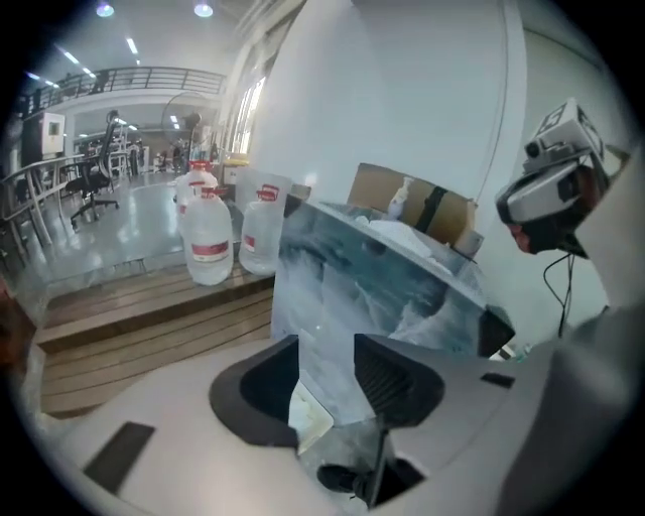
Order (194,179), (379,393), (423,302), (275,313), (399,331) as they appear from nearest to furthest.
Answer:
1. (379,393)
2. (423,302)
3. (399,331)
4. (275,313)
5. (194,179)

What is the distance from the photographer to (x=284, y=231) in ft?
1.367

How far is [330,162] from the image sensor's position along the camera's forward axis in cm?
91.2

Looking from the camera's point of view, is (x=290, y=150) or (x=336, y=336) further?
(x=290, y=150)

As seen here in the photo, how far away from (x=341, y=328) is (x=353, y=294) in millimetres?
98

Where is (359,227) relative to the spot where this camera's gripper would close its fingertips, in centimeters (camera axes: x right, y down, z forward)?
(5.5, -10.7, 14.9)

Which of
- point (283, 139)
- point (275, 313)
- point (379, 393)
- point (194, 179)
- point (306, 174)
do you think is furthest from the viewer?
point (283, 139)

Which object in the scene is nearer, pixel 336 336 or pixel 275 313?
pixel 336 336

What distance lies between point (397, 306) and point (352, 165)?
33.68 inches

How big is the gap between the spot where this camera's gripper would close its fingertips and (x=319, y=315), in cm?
28.3

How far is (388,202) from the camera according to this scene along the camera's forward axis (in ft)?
2.291

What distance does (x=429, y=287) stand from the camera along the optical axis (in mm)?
191

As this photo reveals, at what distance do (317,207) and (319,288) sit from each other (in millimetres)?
188

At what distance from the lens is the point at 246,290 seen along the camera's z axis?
35.53 inches

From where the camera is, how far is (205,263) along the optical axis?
70.2 centimetres

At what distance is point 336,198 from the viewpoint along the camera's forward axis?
0.937 m

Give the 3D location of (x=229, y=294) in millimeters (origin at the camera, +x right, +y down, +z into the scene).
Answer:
(-567, 224, 819)

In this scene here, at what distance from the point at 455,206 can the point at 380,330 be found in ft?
1.990

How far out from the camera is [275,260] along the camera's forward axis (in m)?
1.007

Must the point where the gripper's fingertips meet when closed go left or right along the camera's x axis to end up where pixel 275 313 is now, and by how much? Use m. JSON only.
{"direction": "left", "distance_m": 0.198}

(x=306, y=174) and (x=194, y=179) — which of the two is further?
(x=306, y=174)

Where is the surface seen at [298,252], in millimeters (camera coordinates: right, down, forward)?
(-63, -14, 389)

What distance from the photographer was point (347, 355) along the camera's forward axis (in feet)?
1.087

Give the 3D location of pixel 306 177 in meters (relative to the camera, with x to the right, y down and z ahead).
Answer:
(-0.125, -0.613, 1.081)

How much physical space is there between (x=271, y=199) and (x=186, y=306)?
77.5 centimetres

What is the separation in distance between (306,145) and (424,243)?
3.582ft

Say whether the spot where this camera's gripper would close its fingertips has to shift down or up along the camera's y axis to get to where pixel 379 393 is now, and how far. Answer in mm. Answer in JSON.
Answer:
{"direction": "down", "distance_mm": 22}
